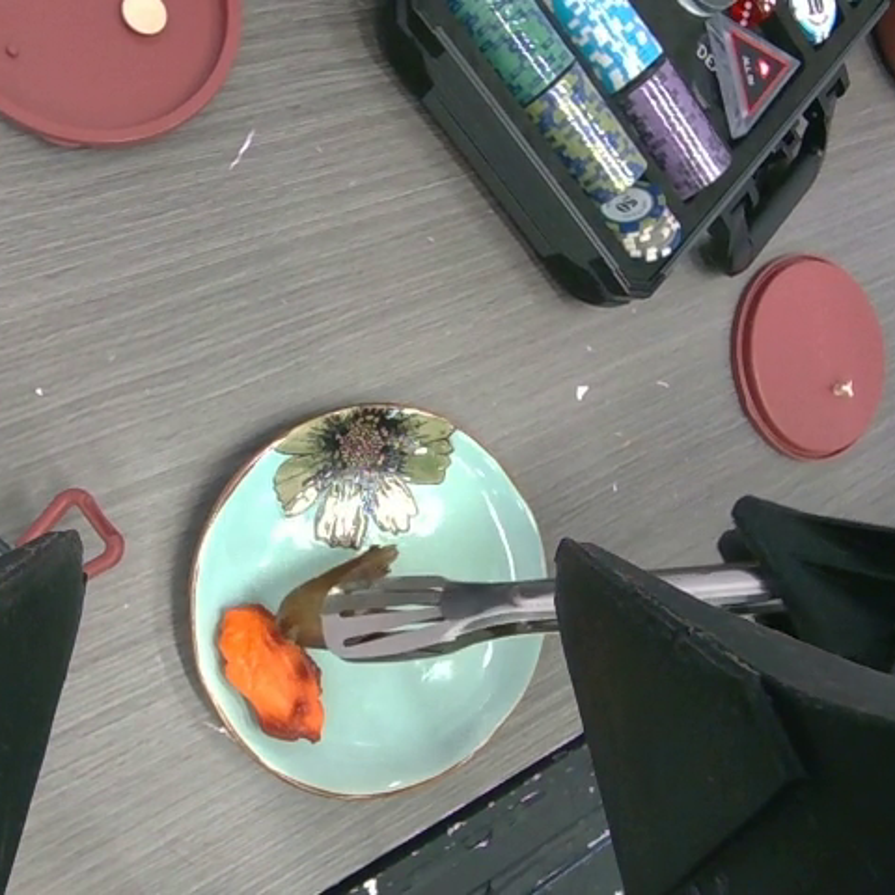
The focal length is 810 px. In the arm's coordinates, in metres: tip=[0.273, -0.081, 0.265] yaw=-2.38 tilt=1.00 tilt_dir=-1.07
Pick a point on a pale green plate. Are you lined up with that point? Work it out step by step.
Pale green plate: at (414, 713)
Where the gripper would land if lowered vertically: (125, 529)
Gap right in the image ~ 0.150 m
Gap up in the image ~ -0.098 m
Image right, in the arm's axes = (cos(yaw), sin(yaw)) = (cos(-2.38), sin(-2.38)) = (-0.724, -0.690)
Image up, in the arm's axes = (-sin(yaw), cos(yaw)) = (0.690, -0.724)
Move = gap right * image right + gap up * image up = 0.150 * (-0.724, -0.690) + (-0.098) * (0.690, -0.724) = (-0.176, -0.033) m
Goal = tip + move = (0.273, -0.081) + (-0.176, -0.033) = (0.097, -0.114) m
Distance to move = sqrt((-0.176)**2 + (-0.033)**2) = 0.179 m
Lined up (within 0.02 m)? 0.179 >= 0.02, so no
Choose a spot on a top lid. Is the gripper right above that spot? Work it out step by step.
Top lid: at (96, 84)
Where the gripper would land if lowered vertically: (125, 529)
Gap right in the image ~ -0.021 m
Gap up in the image ~ 0.208 m
Image right, in the arm's axes = (cos(yaw), sin(yaw)) = (cos(-2.38), sin(-2.38)) = (-0.724, -0.690)
Image up, in the arm's axes = (-sin(yaw), cos(yaw)) = (0.690, -0.724)
Move = gap right * image right + gap up * image up = -0.021 * (-0.724, -0.690) + 0.208 * (0.690, -0.724) = (0.159, -0.136) m
Goal = tip + move = (0.273, -0.081) + (0.159, -0.136) = (0.432, -0.217) m
Distance to move = sqrt(0.159**2 + (-0.136)**2) = 0.209 m
Lined up (within 0.02 m)? 0.209 >= 0.02, so no
